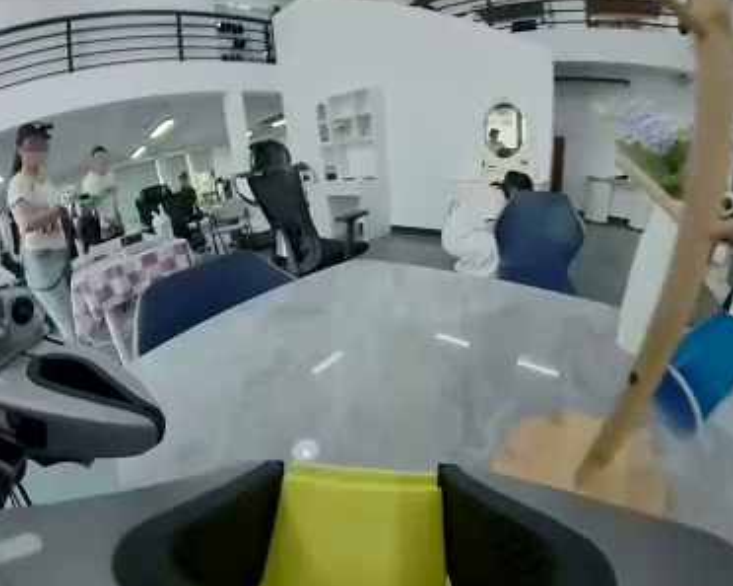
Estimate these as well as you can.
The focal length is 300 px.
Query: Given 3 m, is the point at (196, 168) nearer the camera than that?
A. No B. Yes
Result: A. No
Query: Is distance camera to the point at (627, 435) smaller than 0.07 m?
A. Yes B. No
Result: B. No
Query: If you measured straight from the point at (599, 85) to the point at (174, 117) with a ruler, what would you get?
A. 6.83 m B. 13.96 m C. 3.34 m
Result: A. 6.83 m
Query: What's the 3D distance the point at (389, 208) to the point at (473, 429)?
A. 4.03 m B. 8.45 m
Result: A. 4.03 m
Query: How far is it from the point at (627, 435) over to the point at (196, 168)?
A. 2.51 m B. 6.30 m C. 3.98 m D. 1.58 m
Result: B. 6.30 m
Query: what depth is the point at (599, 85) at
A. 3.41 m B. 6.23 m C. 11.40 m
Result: A. 3.41 m
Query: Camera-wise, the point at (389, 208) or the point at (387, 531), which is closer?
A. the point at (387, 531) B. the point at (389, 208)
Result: A. the point at (387, 531)
